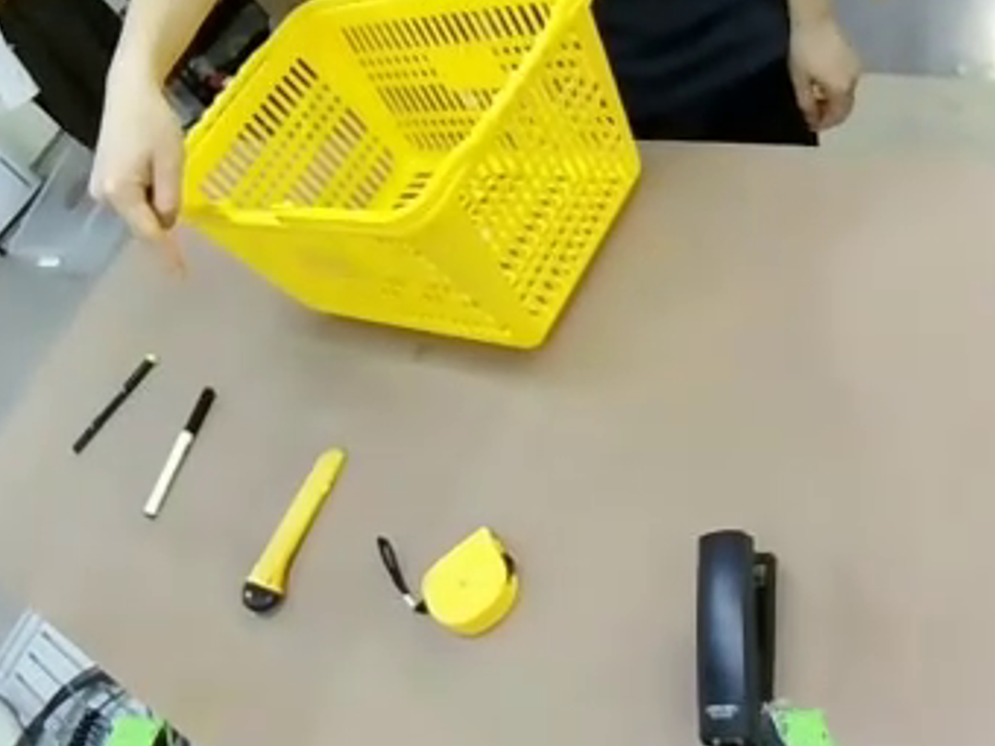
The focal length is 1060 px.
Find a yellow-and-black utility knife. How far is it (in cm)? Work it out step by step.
Location: (267, 577)
Endpoints: (255, 609), (333, 452)
Apparent size = √((333 - 255)² + (609 - 452)²) = 175 px
Physical size ≈ 14.0 cm
Depth = focal length · physical size / apparent size = 1060 · 14.0 / 175 = 84.8 cm
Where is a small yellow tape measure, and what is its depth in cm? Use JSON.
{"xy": [469, 586], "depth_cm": 66.6}
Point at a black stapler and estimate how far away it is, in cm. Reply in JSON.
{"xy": [736, 583], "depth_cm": 53.4}
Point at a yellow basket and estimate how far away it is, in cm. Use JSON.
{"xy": [457, 212], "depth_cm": 65.7}
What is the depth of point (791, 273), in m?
0.698
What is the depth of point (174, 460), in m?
0.951
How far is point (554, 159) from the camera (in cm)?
73.0
